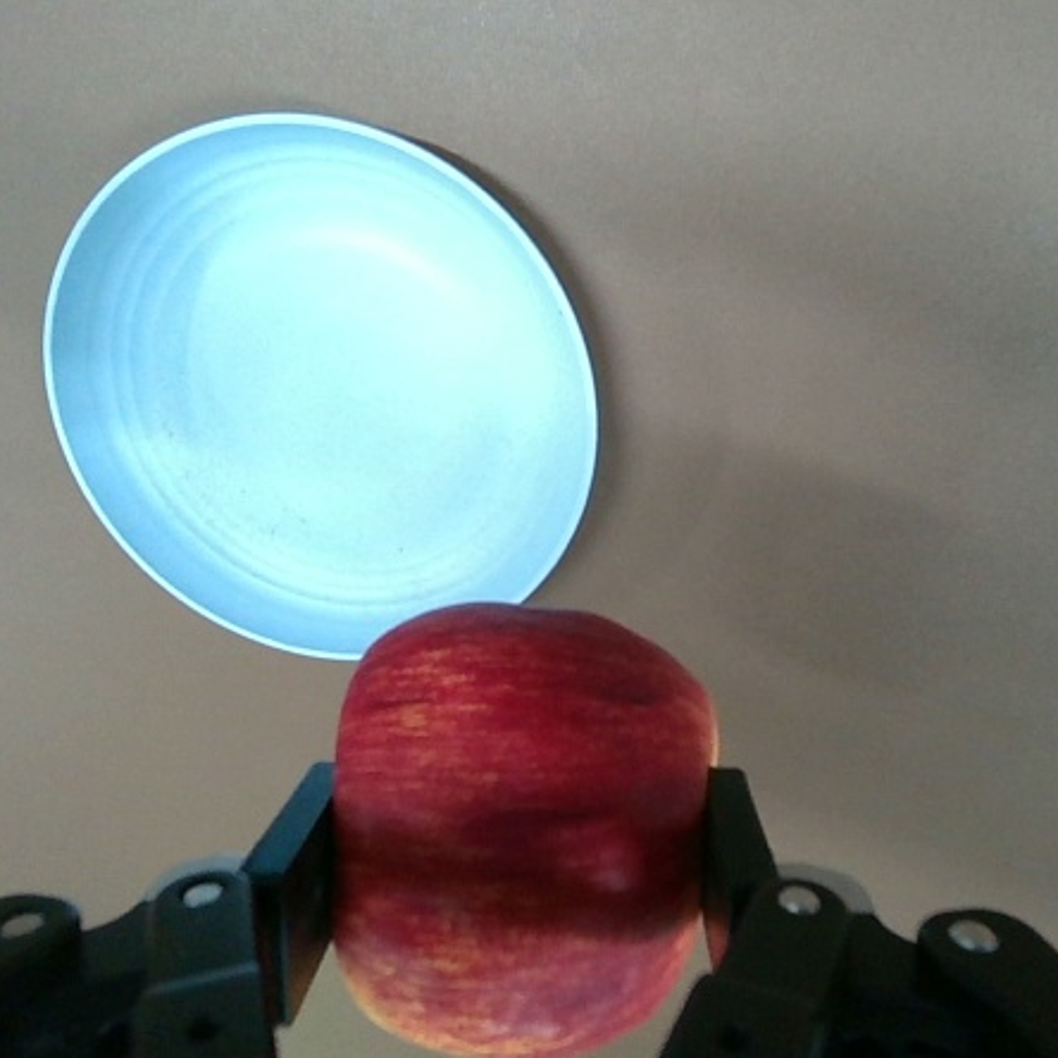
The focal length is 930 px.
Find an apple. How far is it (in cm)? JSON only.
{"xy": [520, 823], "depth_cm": 12.9}
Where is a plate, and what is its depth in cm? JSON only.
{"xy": [318, 442], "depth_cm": 35.0}
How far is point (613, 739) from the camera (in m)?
0.137
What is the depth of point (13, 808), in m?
0.452
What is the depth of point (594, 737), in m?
0.136
